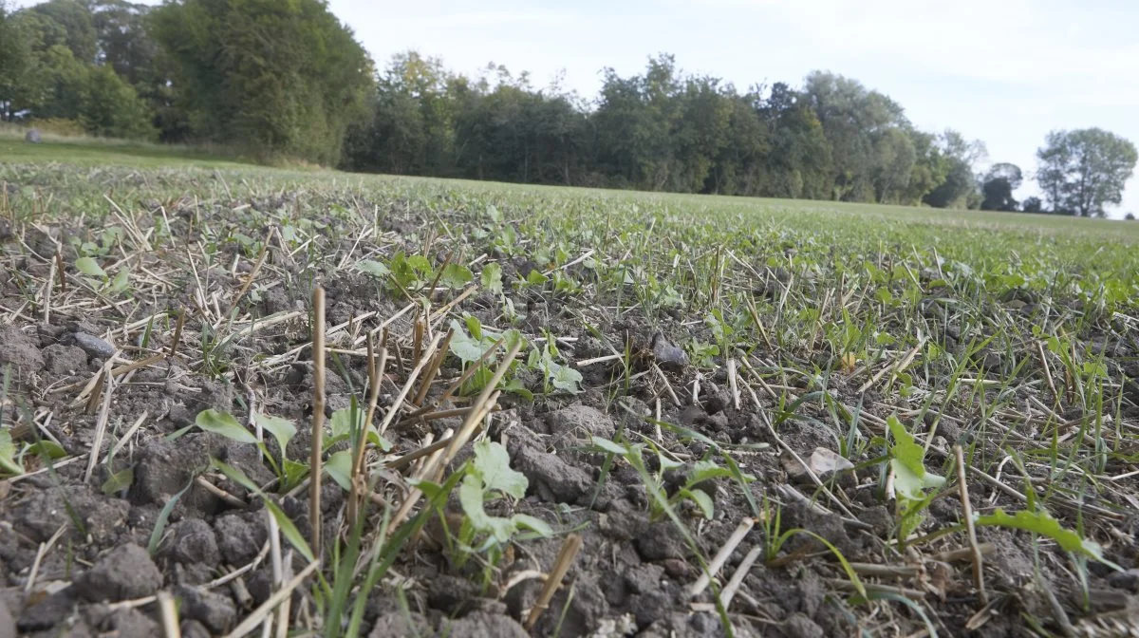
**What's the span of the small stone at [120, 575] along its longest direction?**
Estimated 4.2cm.

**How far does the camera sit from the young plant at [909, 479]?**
Estimated at 46.7cm.

